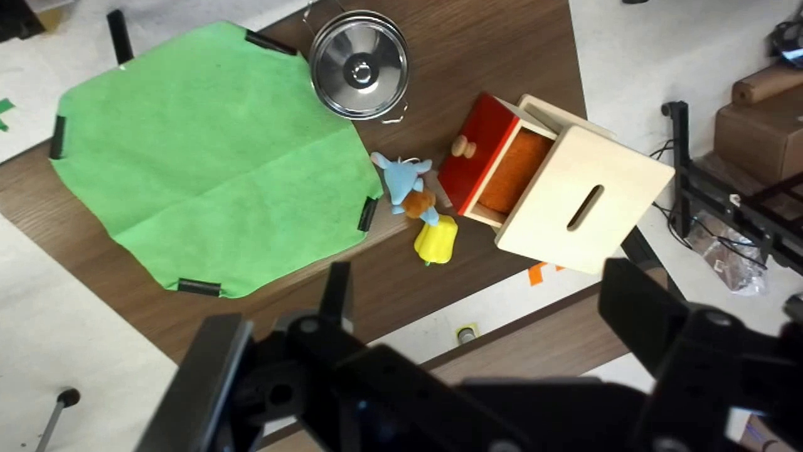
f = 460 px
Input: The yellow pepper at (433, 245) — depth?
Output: 56.9 cm
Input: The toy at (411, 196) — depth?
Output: 53.5 cm
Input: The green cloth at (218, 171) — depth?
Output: 50.0 cm
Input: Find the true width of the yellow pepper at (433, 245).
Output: 4.5 cm
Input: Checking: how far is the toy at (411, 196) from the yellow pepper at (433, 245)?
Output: 7.3 cm
